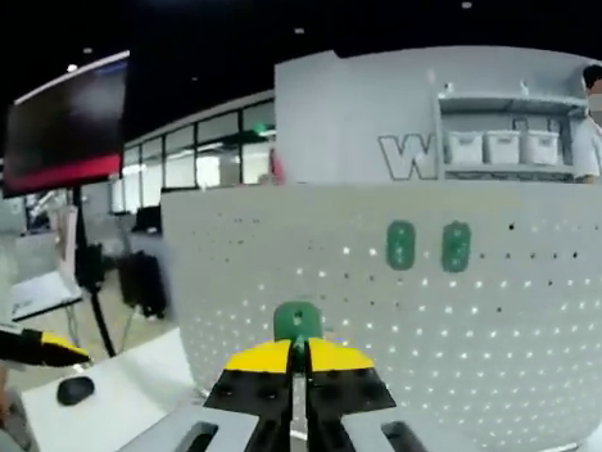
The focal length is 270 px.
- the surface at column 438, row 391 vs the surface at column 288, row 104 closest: the surface at column 438, row 391
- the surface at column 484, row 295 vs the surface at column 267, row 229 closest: the surface at column 484, row 295
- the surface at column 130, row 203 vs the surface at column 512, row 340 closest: the surface at column 512, row 340
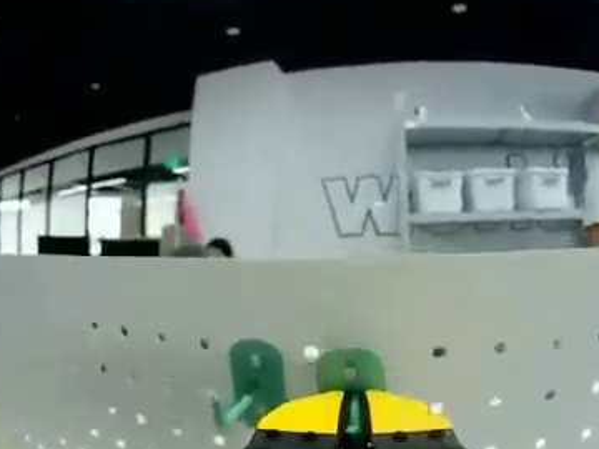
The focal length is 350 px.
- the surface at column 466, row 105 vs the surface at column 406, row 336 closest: the surface at column 406, row 336
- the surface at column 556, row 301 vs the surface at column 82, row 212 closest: the surface at column 556, row 301
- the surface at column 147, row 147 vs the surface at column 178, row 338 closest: the surface at column 178, row 338
